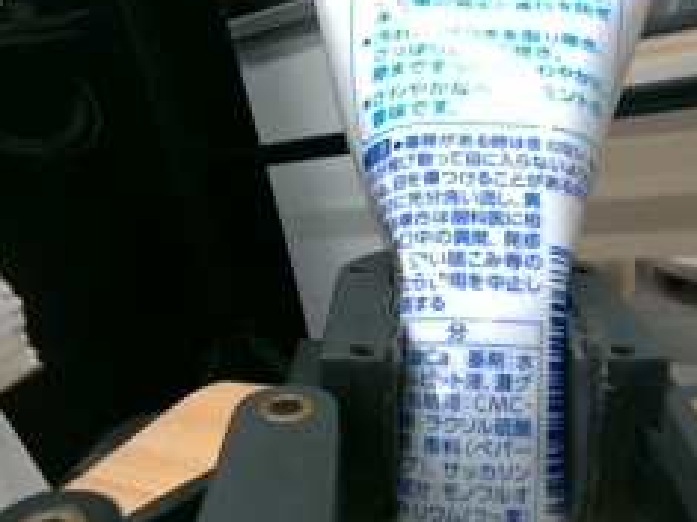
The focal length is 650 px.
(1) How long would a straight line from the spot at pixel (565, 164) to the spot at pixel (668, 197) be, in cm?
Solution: 121.7
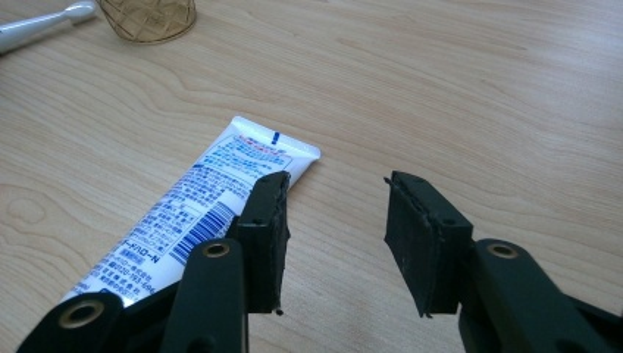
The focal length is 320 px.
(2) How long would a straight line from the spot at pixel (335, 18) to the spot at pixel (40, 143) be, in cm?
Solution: 24.2
